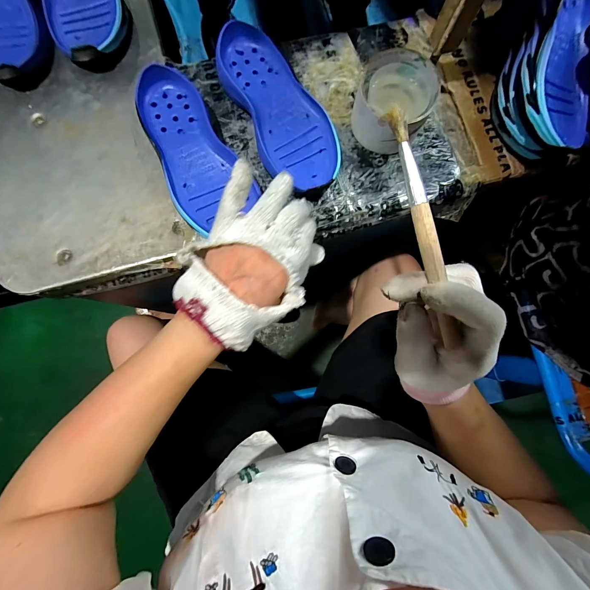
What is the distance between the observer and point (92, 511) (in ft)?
0.81

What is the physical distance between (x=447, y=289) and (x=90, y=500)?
302 mm

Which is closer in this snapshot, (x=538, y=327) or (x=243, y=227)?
(x=243, y=227)

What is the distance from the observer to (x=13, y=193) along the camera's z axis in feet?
1.12

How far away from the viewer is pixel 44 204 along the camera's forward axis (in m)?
0.34

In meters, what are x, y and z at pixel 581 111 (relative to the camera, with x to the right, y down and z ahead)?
(0.302, -0.193, 0.312)

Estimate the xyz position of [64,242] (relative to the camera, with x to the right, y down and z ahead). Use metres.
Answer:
(-0.256, -0.059, 0.341)

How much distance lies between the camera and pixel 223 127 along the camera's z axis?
0.35m

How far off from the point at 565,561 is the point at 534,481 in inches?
4.67

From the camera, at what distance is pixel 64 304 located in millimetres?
1051

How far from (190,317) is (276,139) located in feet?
0.71

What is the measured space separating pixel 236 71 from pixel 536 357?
0.58 metres

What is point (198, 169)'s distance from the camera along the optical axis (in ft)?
1.07

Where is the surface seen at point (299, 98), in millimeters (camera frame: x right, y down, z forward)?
(5, -218, 334)

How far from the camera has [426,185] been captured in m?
0.35

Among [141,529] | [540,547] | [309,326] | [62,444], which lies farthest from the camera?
[309,326]

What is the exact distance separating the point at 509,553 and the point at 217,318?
25.2 centimetres

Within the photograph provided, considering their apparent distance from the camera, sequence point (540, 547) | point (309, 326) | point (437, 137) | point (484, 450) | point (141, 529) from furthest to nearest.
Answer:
point (309, 326)
point (141, 529)
point (437, 137)
point (484, 450)
point (540, 547)

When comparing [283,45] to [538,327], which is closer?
[283,45]

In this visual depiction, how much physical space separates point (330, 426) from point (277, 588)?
0.18 metres

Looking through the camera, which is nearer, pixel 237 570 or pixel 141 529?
pixel 237 570

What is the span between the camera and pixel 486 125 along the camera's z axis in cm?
36.5

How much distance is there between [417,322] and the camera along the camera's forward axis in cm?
19.2
